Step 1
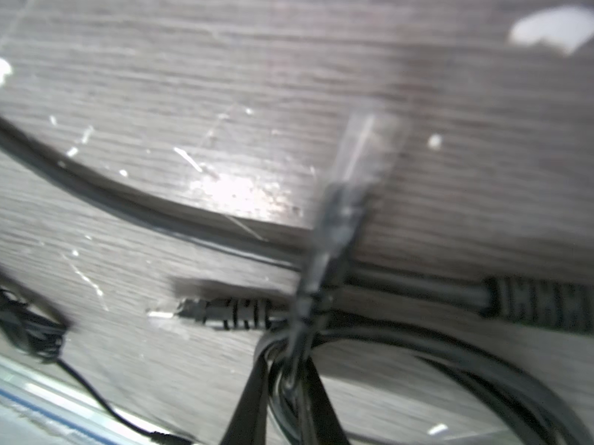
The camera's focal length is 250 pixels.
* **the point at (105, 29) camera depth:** 2 inches
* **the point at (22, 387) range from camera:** 8 inches
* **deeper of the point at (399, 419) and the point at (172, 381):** the point at (172, 381)
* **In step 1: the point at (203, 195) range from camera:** 3 inches
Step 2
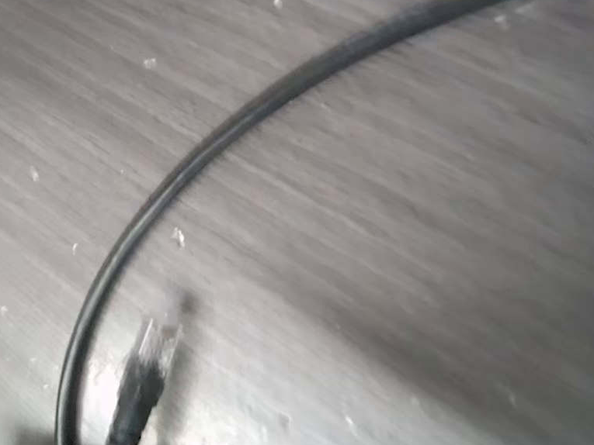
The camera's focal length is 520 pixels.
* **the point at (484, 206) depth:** 6 inches
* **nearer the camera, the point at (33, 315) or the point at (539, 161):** the point at (539, 161)
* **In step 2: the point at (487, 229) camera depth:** 6 inches
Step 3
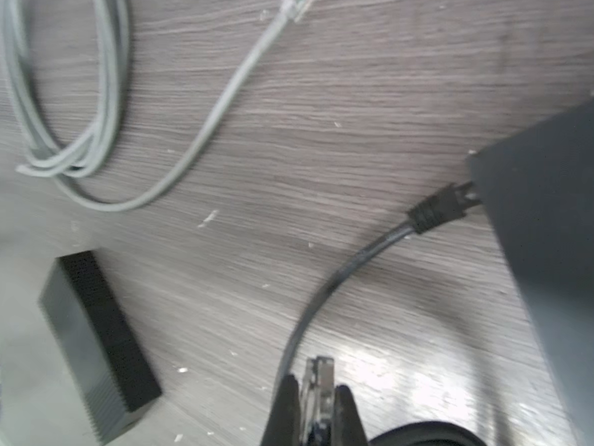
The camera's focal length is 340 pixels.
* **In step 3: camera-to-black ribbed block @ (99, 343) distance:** 11 inches
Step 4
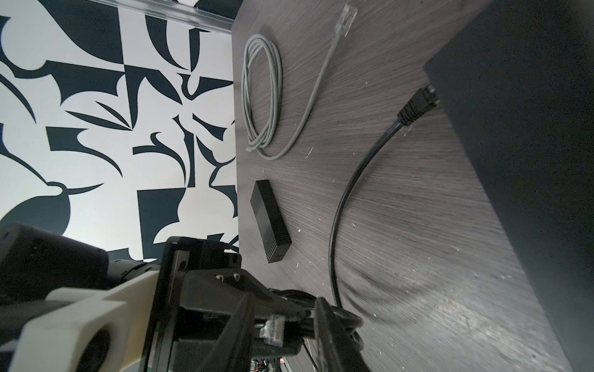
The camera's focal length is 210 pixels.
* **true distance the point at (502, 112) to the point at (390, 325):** 7 inches
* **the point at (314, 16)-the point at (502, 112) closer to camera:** the point at (502, 112)
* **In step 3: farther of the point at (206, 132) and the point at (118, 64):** the point at (118, 64)
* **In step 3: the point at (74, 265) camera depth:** 12 inches
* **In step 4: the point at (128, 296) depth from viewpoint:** 5 inches
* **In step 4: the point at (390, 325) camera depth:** 7 inches
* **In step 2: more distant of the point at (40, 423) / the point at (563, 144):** the point at (40, 423)
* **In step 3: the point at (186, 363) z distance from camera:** 11 inches
